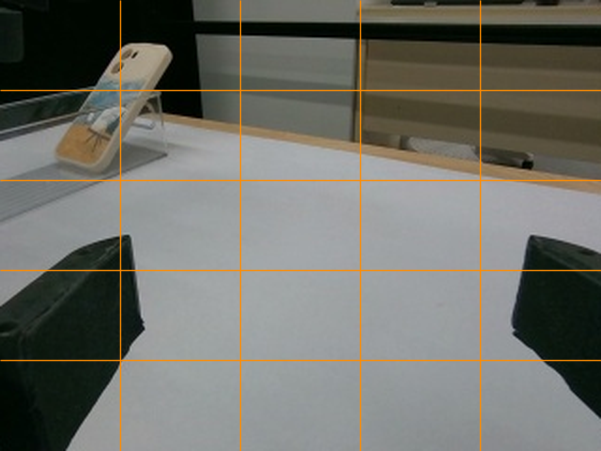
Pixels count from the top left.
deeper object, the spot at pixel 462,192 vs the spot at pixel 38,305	The spot at pixel 462,192.
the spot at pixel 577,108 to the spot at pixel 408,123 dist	507 mm.
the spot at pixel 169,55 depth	455 mm.
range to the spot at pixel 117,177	423 mm.
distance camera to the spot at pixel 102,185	407 mm.
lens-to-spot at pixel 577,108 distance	1227 mm.
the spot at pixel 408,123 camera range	1496 mm.
